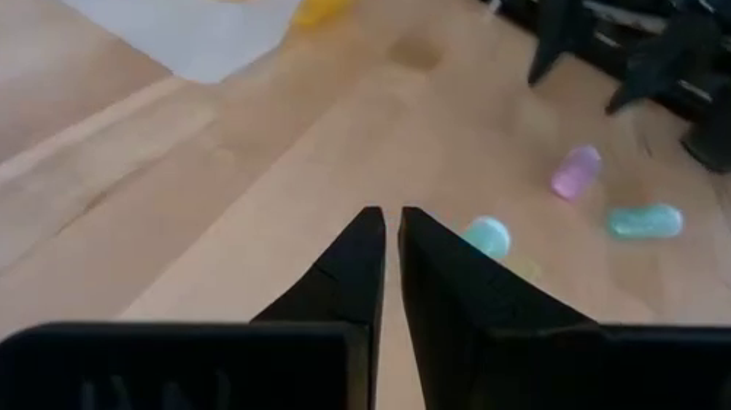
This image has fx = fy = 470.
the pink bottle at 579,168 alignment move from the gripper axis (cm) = 18.8 right, 9.5 down
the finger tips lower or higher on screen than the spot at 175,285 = higher
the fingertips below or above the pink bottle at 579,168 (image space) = below
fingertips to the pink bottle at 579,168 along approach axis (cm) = 27.5
